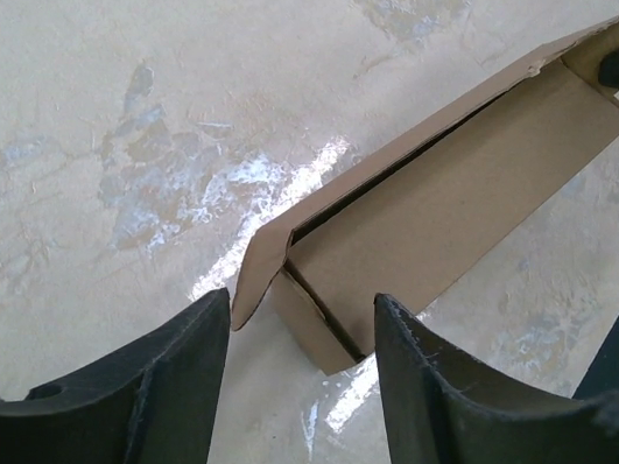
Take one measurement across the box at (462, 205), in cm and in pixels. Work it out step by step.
Real size: about 5.9 cm
Opposite edges: (411, 128), (491, 248)
Size in pixels = sqrt((491 - 411)^2 + (248 - 128)^2) = 144 px
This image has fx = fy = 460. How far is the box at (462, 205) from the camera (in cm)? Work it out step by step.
Depth = focal length * real size / size in pixels = 460 * 5.9 / 144 = 18.8 cm
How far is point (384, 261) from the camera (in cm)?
17.4
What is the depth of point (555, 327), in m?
0.287
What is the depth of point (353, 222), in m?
0.177
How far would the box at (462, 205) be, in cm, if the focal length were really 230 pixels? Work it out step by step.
Depth = focal length * real size / size in pixels = 230 * 5.9 / 144 = 9.4 cm
